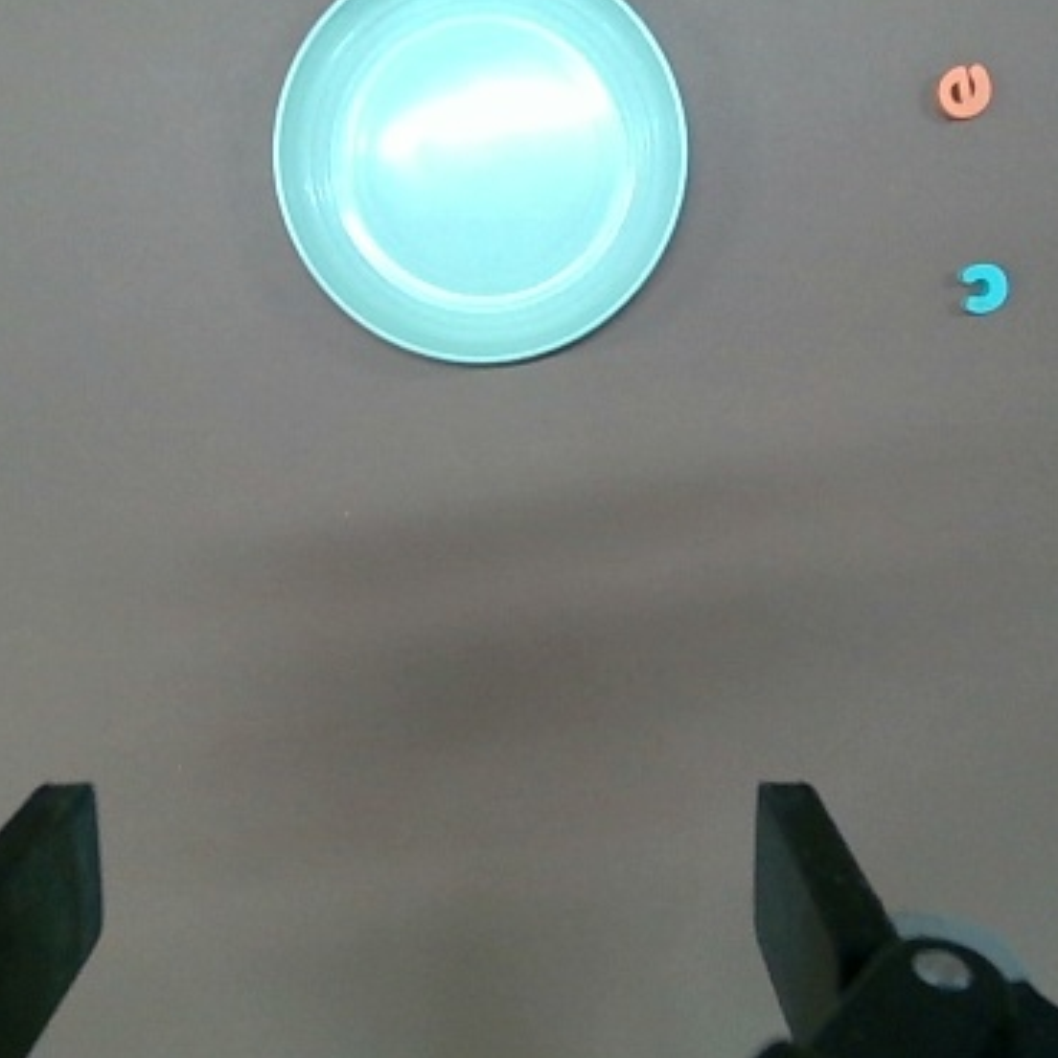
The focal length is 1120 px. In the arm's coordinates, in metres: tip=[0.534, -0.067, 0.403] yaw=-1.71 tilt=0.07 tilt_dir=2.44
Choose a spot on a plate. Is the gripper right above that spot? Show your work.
Plate: at (481, 142)
Going straight down, the gripper lands at: (511, 389)
Offset right in the picture ≈ -0.012 m
Offset up in the picture ≈ 0.123 m
Picture right, in the arm's axes = (cos(yaw), sin(yaw)) = (cos(-1.71), sin(-1.71)) = (-0.139, -0.990)
Picture up, in the arm's axes = (-sin(yaw), cos(yaw)) = (0.990, -0.139)
Move = offset right × picture right + offset up × picture up = -0.012 × (-0.139, -0.990) + 0.123 × (0.990, -0.139) = (0.123, -0.005) m
New position = tip + move = (0.534, -0.067) + (0.123, -0.005) = (0.657, -0.072) m
Length of the move = √(0.123² + (-0.005)²) = 0.123 m
Lined up (within 0.02 m)? 0.123 ≥ 0.02, so no
